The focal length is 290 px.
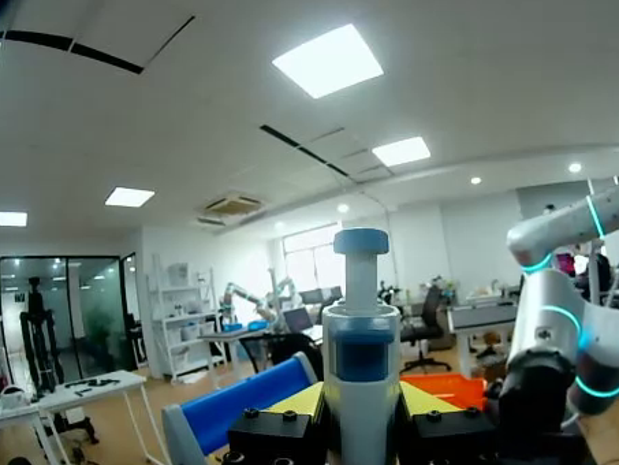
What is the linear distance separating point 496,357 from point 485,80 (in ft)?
8.111

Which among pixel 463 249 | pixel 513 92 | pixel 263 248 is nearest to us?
pixel 513 92

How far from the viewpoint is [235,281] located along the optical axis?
19.019ft

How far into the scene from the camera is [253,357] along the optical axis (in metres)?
1.558

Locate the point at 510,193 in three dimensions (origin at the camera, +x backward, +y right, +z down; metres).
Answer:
(-4.498, 3.700, -0.880)

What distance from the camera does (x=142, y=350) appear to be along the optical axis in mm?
4938

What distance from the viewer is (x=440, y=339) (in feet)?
11.645

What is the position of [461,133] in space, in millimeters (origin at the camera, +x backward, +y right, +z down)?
(-2865, 1659, -1201)

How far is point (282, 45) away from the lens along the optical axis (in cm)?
163.8

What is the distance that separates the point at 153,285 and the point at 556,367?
201.87 inches

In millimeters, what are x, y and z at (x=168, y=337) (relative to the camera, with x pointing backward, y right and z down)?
(-4044, -2316, 1543)

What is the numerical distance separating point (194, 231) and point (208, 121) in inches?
133.69

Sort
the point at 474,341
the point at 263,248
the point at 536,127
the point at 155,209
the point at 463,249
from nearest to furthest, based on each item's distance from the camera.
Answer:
the point at 536,127, the point at 474,341, the point at 155,209, the point at 463,249, the point at 263,248

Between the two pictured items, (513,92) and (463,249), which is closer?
(513,92)

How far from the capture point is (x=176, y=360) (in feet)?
12.968

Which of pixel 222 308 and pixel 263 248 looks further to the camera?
pixel 263 248

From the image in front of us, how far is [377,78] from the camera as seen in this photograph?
79.90 inches

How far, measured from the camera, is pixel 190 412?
0.925ft

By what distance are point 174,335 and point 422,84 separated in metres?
4.694

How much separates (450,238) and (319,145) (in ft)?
10.844

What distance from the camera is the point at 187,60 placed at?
1.604 meters

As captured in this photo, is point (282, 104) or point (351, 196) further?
point (351, 196)

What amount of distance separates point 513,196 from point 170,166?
5533mm
